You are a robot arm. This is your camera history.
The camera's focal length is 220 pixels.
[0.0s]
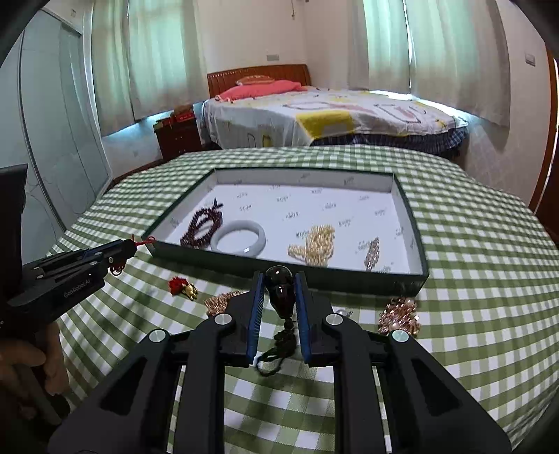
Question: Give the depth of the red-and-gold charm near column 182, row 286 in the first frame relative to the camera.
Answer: Approximately 0.7 ft

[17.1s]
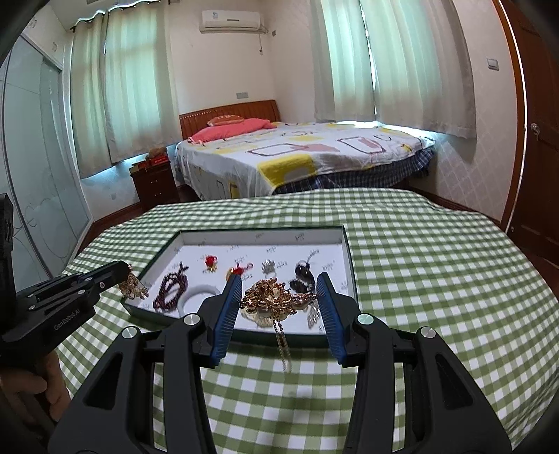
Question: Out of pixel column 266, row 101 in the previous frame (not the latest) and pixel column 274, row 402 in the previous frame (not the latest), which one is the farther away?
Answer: Pixel column 266, row 101 in the previous frame (not the latest)

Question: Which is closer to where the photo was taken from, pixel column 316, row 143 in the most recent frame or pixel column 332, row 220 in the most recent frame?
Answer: Pixel column 332, row 220 in the most recent frame

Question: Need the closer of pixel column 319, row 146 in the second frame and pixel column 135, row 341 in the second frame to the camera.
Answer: Pixel column 135, row 341 in the second frame

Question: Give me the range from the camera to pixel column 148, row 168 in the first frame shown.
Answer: Approximately 7.1 ft

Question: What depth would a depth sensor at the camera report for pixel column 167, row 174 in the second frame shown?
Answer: Approximately 6.6 ft

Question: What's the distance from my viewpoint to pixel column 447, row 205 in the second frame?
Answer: Approximately 4.4 ft

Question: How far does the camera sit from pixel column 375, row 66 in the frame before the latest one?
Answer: Approximately 4.6 ft

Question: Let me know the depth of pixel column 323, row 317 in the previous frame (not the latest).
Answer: Approximately 0.3 ft

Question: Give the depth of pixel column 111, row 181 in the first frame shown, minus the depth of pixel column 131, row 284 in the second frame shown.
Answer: 5.8 ft

